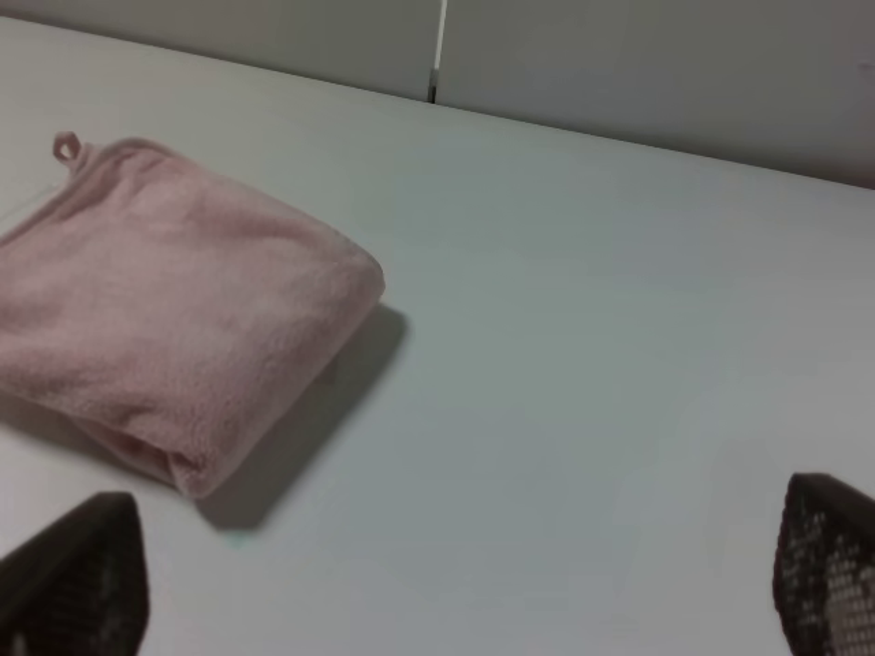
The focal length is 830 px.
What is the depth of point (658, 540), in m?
0.430
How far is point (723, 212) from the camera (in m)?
0.631
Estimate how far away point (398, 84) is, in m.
0.693
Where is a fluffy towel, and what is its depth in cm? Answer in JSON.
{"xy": [174, 301], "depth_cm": 42.3}
